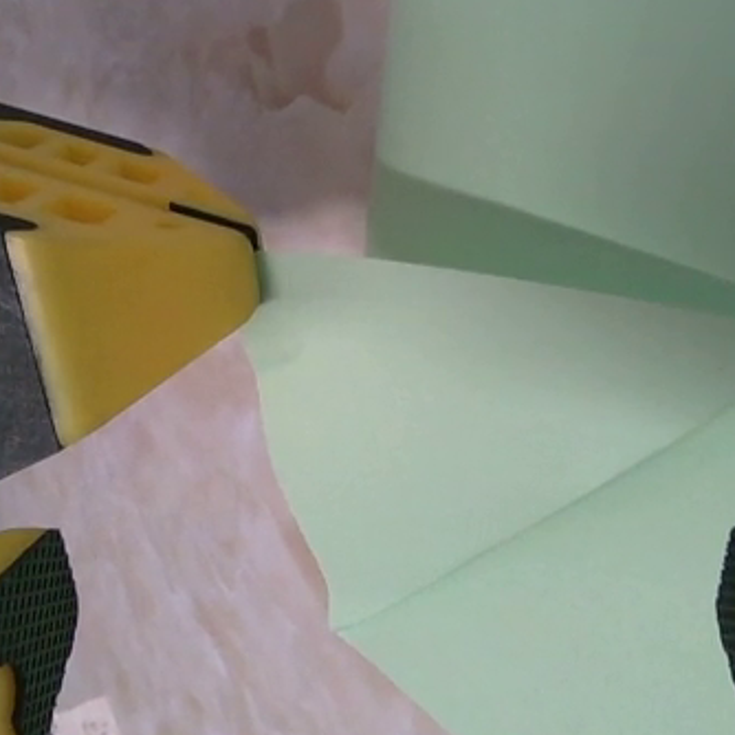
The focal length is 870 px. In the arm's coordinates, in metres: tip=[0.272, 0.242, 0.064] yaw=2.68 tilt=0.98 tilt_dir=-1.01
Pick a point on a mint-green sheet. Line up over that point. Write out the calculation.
Mint-green sheet: at (617, 355)
Spot straight below the gripper: (681, 484)
Offset right in the picture: about -0.010 m
Offset up in the picture: about 0.018 m
Picture right, in the arm's axes = (cos(yaw), sin(yaw)) = (cos(2.68), sin(2.68)) = (-0.895, 0.445)
Picture up, in the arm's axes = (-sin(yaw), cos(yaw)) = (-0.445, -0.895)
Move = offset right * picture right + offset up * picture up = -0.010 * (-0.895, 0.445) + 0.018 * (-0.445, -0.895) = (0.001, -0.021) m
Goal = tip + move = (0.272, 0.242) + (0.001, -0.021) = (0.273, 0.221) m
Length of the move = sqrt(0.001^2 + (-0.021)^2) = 0.021 m
Lined up before the move (within 0.02 m)? 0.021 >= 0.02, so no
